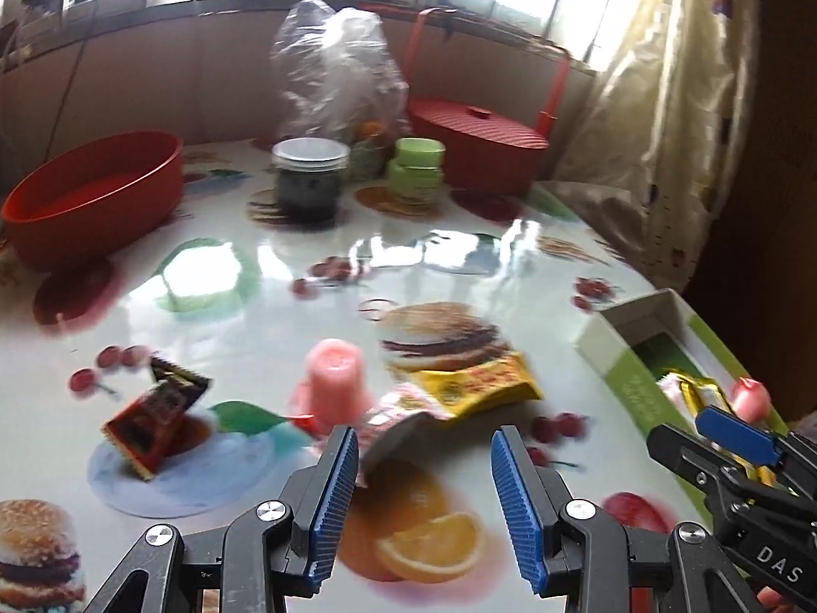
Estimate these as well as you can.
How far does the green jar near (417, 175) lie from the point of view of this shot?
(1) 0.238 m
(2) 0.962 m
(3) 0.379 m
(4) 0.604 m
3
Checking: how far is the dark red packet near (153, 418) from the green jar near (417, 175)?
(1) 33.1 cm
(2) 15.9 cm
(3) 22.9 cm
1
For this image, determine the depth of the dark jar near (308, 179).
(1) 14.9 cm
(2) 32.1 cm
2
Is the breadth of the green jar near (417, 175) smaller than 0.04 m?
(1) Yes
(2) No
2
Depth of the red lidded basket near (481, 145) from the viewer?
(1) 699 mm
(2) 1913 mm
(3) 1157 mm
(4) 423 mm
4
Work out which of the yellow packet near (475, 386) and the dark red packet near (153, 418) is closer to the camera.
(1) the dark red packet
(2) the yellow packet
1
